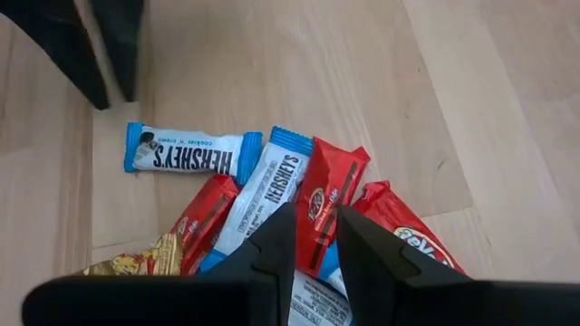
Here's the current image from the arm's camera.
In this image, the depth of the red Kit Kat wrapper at (x=328, y=196) is roughly 6.2in.
In this image, the depth of the spot at pixel (x=197, y=232) is roughly 6.2in.
In this image, the depth of the spot at pixel (x=242, y=33) is roughly 8.4in.
In this image, the depth of the spot at pixel (x=432, y=290) is roughly 1.9in.
In this image, the depth of the spot at pixel (x=321, y=138) is roughly 7.3in.
In this image, the depth of the spot at pixel (x=259, y=105) is roughly 7.8in.
In camera coordinates, the spot at pixel (x=199, y=168) has a depth of 7.0in.
The distance separating the red Kit Kat wrapper at (x=328, y=196) and the spot at pixel (x=242, y=33) is roughly 5.4in.
